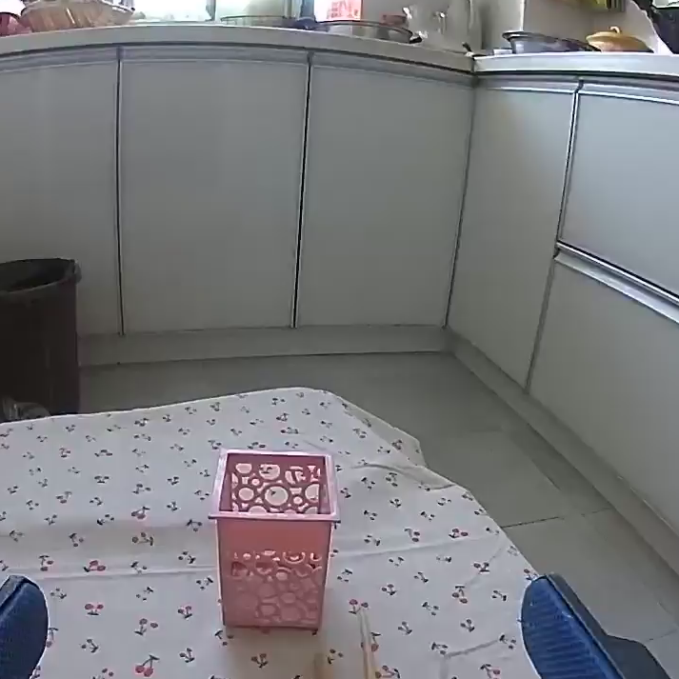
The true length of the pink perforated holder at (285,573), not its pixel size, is 124 millimetres.
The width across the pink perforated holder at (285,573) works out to 69 millimetres.
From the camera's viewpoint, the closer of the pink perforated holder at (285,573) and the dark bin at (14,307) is the pink perforated holder.
